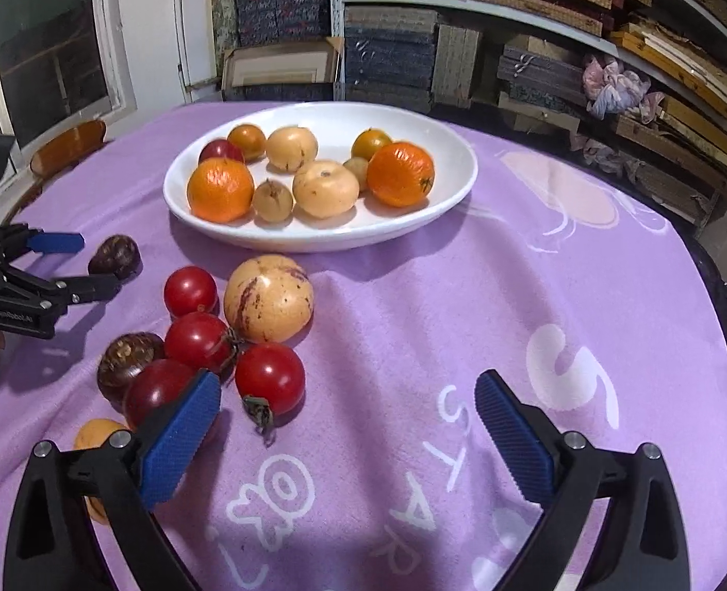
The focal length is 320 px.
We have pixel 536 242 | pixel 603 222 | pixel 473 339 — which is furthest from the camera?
pixel 603 222

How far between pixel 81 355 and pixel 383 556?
0.647 feet

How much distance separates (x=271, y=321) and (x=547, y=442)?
11.8 centimetres

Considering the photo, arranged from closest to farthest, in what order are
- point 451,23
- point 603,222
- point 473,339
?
point 473,339, point 603,222, point 451,23

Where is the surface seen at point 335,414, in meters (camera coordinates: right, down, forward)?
(-0.012, 0.052, 0.131)

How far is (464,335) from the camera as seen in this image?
158 mm

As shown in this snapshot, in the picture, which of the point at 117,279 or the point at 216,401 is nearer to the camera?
the point at 216,401

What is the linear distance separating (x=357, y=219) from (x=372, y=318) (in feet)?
0.271

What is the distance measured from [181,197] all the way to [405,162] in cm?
16.3

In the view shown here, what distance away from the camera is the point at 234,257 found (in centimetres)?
19.2

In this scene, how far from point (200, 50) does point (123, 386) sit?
1.718m

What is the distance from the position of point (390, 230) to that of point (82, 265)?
24.8cm

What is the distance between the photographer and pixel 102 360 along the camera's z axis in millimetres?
116

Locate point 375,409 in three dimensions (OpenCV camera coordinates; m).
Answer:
(0.005, 0.049, 0.130)

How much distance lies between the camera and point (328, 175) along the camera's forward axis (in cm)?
19.5

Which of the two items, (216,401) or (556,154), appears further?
(556,154)

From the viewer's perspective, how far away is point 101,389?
111 millimetres

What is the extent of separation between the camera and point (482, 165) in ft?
0.963

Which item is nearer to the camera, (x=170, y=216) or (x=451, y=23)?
(x=170, y=216)

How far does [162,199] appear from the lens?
24.6cm

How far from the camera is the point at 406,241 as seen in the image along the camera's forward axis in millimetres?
204

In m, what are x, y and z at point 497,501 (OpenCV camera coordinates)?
(0.057, 0.087, 0.105)

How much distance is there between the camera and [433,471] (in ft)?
0.357
